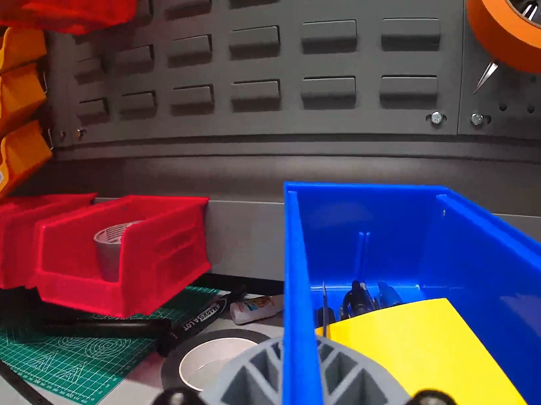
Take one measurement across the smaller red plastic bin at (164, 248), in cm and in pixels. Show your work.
Real size ≈ 15.1 cm
Opposite edges: (38, 256), (206, 256)
Size in pixels = 206 − 38 = 168 px
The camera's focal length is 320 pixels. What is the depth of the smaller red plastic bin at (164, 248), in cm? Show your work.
Depth = focal length × real size ÷ size in pixels = 320 × 15.1 ÷ 168 = 28.8 cm
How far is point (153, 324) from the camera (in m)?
0.362
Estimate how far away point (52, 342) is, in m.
0.342
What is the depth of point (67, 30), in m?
0.288
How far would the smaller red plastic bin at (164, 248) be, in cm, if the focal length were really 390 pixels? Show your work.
Depth = focal length × real size ÷ size in pixels = 390 × 15.1 ÷ 168 = 35.1 cm
